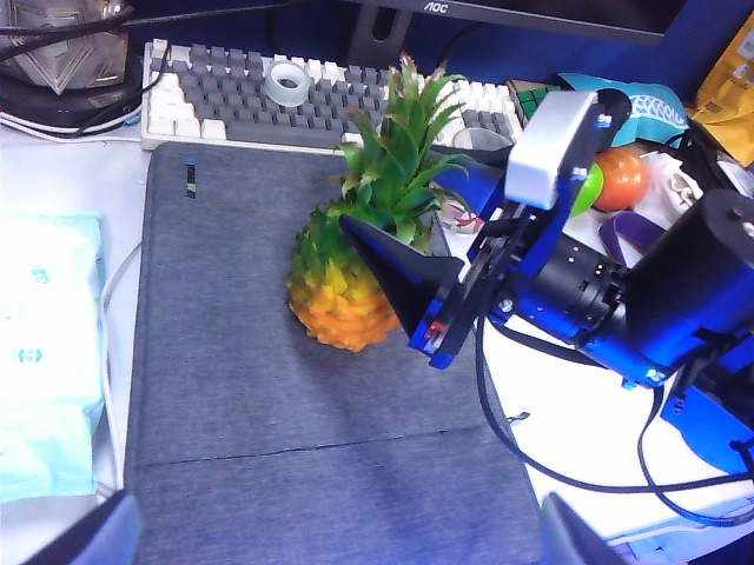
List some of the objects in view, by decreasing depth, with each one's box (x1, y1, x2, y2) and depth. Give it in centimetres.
1. teal snack bag: [558, 73, 688, 147], 74.7 cm
2. red tomato: [594, 147, 650, 212], 64.4 cm
3. tape roll: [264, 61, 312, 107], 58.2 cm
4. grey and white keyboard: [141, 40, 521, 153], 55.0 cm
5. grey desk mat: [126, 144, 541, 565], 36.6 cm

